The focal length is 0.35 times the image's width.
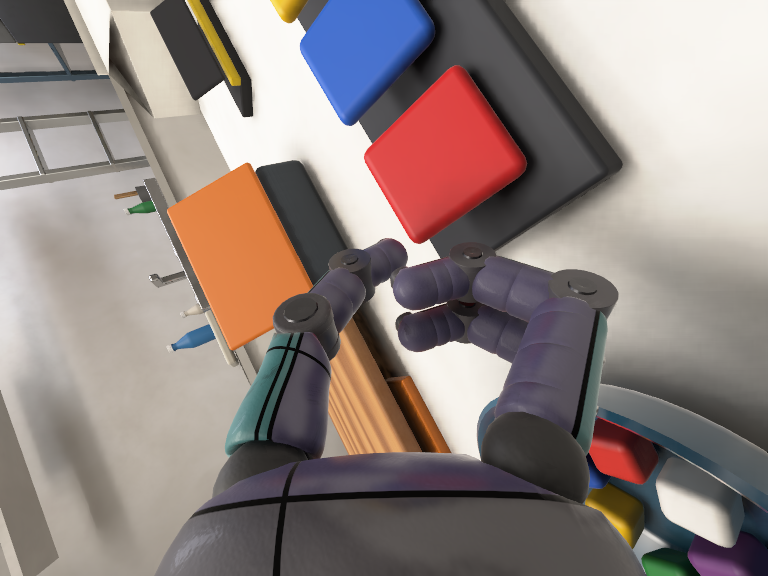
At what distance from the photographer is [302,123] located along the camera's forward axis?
23.5 centimetres

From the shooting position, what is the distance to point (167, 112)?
1.803ft

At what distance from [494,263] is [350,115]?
0.085 metres

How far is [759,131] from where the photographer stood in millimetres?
61

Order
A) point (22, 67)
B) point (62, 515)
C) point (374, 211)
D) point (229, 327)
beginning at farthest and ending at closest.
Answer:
point (22, 67), point (62, 515), point (229, 327), point (374, 211)

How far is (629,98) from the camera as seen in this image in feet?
0.248

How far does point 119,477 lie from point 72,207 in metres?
1.838

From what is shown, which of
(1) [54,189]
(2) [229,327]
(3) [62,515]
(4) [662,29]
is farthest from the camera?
(1) [54,189]

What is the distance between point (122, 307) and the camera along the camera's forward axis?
1.993 m

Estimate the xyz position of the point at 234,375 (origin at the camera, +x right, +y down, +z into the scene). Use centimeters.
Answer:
(-107.3, 62.8, 210.2)

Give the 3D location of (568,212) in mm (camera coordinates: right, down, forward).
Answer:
(62, -25, 98)

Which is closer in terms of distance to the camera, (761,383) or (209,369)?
(761,383)

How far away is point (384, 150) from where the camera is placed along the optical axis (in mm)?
105

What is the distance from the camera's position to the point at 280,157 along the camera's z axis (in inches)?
12.08

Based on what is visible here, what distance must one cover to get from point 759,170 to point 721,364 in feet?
0.168

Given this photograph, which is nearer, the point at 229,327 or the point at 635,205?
the point at 635,205

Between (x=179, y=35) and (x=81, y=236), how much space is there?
2.587 metres

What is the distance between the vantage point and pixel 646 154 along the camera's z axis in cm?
7.7

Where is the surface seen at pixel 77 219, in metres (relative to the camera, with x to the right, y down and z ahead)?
(-2.155, -0.482, 2.059)

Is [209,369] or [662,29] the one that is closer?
[662,29]

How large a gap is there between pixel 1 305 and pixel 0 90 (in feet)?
5.439

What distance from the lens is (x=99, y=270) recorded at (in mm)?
2012

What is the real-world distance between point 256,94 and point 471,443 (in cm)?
37.0
